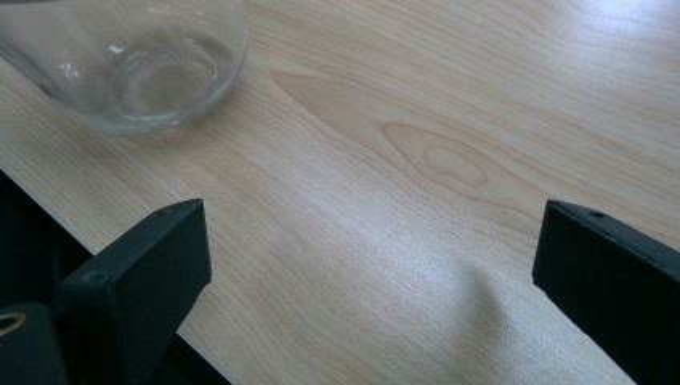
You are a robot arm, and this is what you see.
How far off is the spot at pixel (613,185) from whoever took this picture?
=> 12.8 centimetres
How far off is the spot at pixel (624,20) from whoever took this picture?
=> 17.1 centimetres
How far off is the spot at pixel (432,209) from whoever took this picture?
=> 12.5 centimetres
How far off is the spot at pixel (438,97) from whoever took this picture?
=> 15.0 centimetres
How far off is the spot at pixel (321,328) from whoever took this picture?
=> 10.7 centimetres
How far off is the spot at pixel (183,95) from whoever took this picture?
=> 15.2 centimetres
